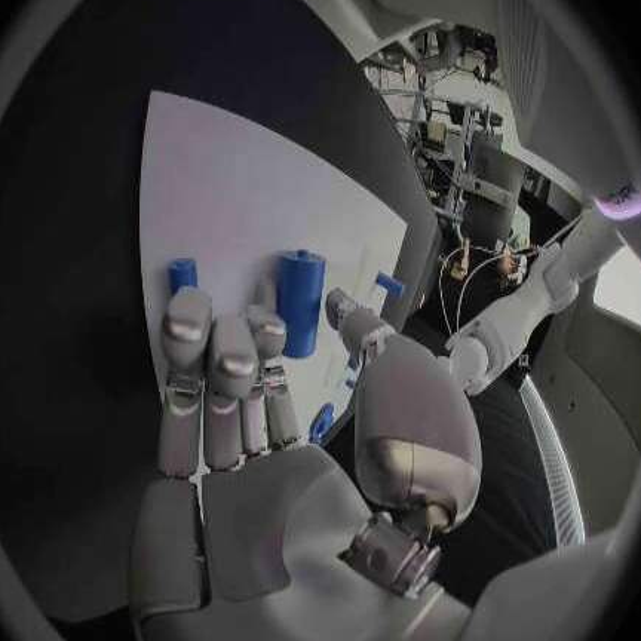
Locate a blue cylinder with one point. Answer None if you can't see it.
column 301, row 304
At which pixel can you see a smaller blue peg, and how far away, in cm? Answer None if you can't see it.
column 181, row 273, 7.7 cm
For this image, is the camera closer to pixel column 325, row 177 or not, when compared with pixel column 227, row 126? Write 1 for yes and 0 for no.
0
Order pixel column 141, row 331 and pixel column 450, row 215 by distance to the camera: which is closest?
pixel column 141, row 331
